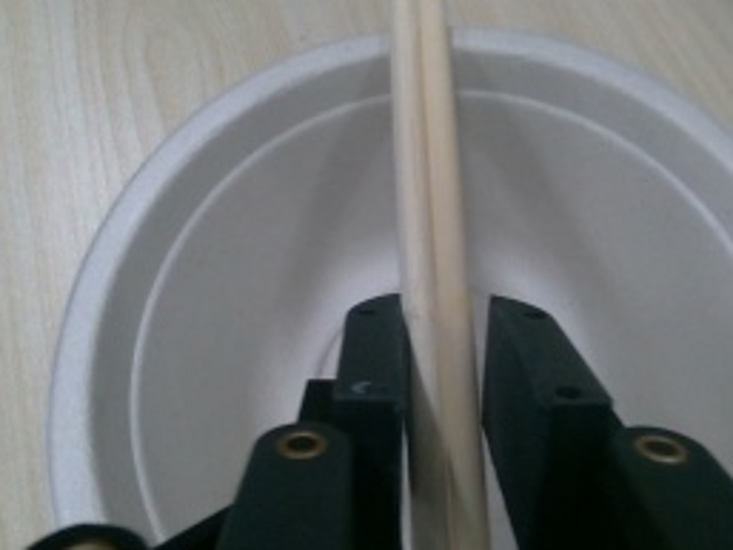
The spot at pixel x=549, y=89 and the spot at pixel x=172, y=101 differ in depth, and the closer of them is the spot at pixel x=549, y=89.
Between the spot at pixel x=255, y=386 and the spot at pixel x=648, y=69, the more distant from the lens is the spot at pixel x=648, y=69.
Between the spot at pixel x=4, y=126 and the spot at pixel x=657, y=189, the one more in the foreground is the spot at pixel x=657, y=189.
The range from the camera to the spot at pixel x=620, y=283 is 13.3 cm.
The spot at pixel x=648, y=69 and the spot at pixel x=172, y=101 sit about 13.1 cm from each other.
